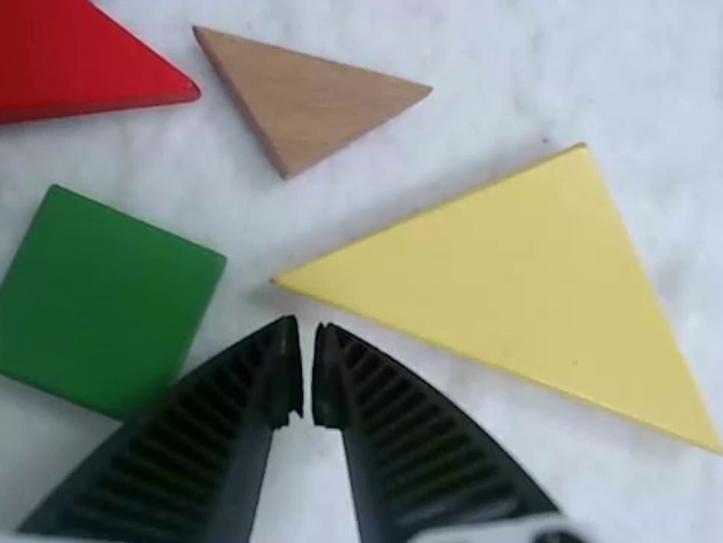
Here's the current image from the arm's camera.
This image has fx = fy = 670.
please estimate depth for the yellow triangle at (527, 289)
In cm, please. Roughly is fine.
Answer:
~14 cm
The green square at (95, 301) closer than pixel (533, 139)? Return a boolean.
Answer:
true
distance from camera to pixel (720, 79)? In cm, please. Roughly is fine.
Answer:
~15 cm
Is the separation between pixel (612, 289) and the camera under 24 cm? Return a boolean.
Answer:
true
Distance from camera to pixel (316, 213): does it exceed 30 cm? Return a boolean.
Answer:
false
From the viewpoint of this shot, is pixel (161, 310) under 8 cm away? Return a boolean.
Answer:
false
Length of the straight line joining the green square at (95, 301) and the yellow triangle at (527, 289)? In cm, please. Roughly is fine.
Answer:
~8 cm
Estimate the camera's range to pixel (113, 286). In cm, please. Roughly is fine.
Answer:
~12 cm
